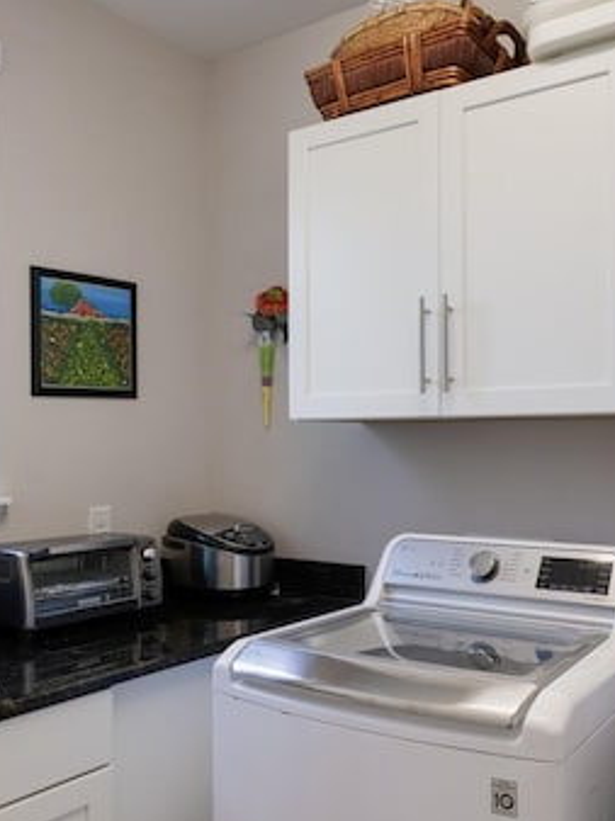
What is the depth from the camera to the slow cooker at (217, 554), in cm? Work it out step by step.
Edges: (162, 554), (275, 554)
Real span across the view ≈ 33.0 cm
Span in pixels = 275 − 162 = 113 px
Focal length ≈ 800 px
Depth = focal length × real span ÷ span in pixels = 800 × 33.0 ÷ 113 = 233.6 cm
